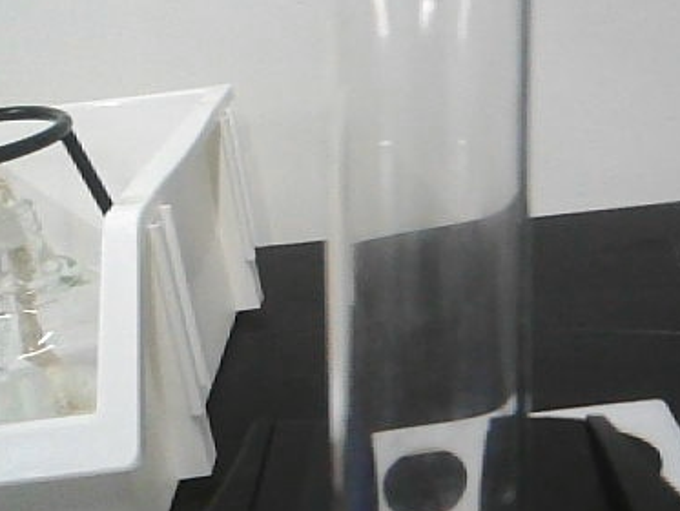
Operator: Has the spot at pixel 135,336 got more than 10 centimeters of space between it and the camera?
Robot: yes
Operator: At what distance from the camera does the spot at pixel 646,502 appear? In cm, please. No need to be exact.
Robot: approx. 8 centimeters
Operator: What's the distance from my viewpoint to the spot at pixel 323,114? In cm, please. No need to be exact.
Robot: approx. 53 centimeters
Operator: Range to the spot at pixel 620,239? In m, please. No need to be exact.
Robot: approx. 0.49 meters
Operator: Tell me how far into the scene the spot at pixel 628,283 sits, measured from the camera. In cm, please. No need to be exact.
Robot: approx. 44 centimeters
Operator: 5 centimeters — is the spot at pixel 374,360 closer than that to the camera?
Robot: no
